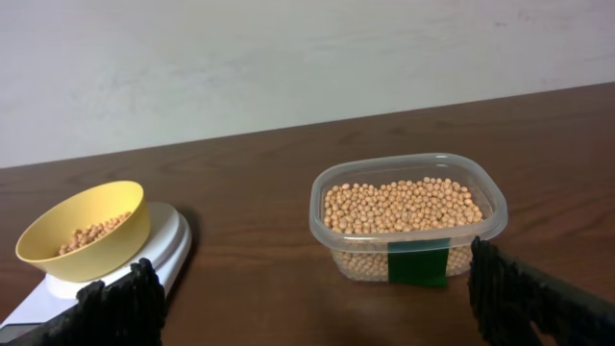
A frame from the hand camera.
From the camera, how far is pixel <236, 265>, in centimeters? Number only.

33.6

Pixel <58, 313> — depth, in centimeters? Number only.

29.1

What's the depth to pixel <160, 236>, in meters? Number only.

0.340

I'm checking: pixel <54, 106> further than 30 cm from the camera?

yep

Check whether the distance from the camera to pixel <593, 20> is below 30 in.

yep

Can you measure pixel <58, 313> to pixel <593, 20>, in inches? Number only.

32.2

